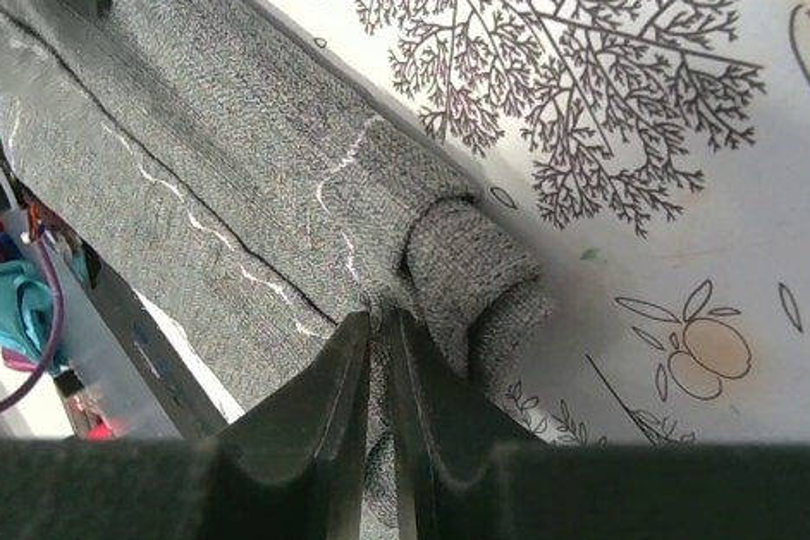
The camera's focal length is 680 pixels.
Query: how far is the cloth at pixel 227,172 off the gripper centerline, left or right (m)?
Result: Left: 0.040 m.
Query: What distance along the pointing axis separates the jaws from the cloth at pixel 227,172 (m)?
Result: Around 0.045 m.
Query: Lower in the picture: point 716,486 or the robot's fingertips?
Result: Point 716,486.
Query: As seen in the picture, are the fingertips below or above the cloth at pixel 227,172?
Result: Below.
